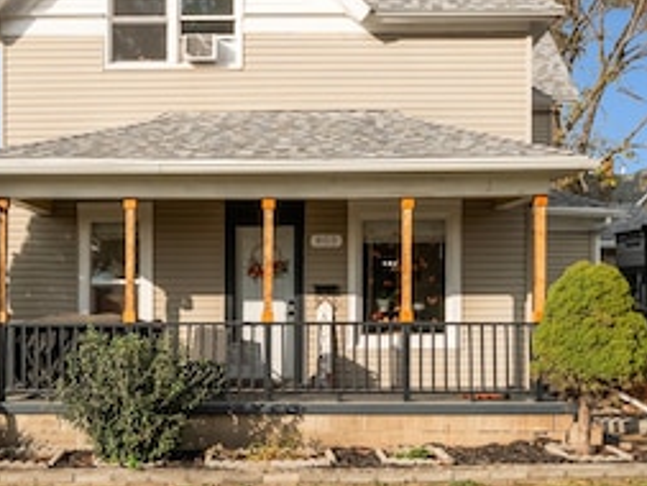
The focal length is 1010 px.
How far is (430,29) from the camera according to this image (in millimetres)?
13487

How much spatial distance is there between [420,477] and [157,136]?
5189 mm

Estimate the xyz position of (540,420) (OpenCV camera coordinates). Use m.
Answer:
(2.30, 1.87, 11.14)

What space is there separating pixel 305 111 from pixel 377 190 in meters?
2.39

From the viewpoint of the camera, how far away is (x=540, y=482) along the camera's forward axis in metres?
9.54

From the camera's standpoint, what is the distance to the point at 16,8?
13.0 m

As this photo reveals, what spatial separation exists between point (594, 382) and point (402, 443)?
2.16 meters

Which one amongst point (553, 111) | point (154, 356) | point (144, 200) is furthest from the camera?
point (553, 111)

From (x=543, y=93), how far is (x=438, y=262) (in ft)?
12.9

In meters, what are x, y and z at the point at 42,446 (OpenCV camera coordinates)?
(-2.98, 2.14, 10.76)

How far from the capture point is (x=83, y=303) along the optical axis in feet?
42.8

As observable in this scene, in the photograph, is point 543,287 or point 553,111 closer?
point 543,287

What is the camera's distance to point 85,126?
43.2ft

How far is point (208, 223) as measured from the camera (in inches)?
521

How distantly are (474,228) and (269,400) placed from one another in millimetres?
4218

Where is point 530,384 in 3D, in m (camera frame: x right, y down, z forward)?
(2.33, 1.59, 11.81)

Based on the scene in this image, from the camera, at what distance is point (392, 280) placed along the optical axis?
44.3ft

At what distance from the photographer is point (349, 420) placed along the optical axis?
36.2 feet

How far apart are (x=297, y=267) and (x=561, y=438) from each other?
401cm

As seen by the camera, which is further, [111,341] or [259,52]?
[259,52]

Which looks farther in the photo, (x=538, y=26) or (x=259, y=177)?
(x=538, y=26)

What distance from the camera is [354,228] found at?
13.3 meters

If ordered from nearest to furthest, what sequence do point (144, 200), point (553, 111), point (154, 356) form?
point (154, 356) → point (144, 200) → point (553, 111)
